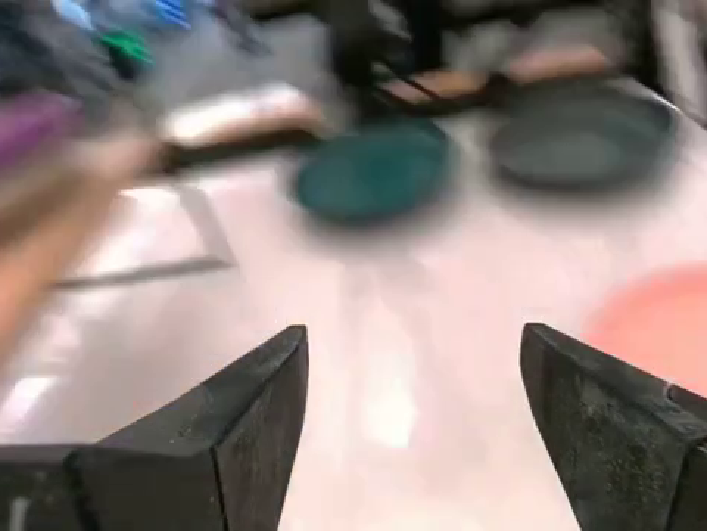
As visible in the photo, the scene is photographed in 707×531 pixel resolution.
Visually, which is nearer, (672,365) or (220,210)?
(672,365)

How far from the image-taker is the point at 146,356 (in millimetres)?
423

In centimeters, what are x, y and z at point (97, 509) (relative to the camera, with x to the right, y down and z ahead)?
(-2.1, 2.0, 4.0)

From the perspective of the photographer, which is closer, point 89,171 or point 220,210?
point 89,171

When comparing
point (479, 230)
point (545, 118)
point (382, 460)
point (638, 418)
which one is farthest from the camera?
point (545, 118)

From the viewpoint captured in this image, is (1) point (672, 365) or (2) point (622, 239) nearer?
(1) point (672, 365)

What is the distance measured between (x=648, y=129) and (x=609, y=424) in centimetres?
54.7

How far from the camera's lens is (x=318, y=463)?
0.31 metres

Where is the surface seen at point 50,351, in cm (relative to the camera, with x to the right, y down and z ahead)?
(-28.4, 8.1, 45.5)

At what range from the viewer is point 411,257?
0.45 meters

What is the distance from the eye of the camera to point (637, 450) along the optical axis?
0.210 ft

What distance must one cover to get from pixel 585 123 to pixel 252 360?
577 millimetres

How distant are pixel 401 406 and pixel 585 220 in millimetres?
252

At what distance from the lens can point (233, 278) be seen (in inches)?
19.04

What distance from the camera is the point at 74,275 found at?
299 millimetres

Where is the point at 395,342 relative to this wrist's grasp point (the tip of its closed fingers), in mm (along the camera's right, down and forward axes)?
(19, 41, 267)

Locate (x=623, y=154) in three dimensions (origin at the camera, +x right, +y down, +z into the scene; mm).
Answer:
(291, -120, 500)

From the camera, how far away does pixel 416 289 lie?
416 millimetres

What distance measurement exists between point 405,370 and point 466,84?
51.2 centimetres

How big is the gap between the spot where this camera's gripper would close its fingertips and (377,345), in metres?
0.27

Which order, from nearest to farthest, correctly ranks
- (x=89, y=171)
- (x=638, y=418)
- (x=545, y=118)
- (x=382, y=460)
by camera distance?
(x=638, y=418)
(x=382, y=460)
(x=89, y=171)
(x=545, y=118)

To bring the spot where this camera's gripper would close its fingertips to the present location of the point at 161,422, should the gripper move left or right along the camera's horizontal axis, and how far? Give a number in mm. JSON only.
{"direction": "left", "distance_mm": 41}

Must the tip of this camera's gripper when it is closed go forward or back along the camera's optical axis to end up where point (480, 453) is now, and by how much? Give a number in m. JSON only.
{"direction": "forward", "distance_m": 0.184}

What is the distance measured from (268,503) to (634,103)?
0.61 metres

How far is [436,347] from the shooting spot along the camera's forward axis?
0.36 meters

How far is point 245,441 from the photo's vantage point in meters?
0.07

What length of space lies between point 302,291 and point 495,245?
0.18m
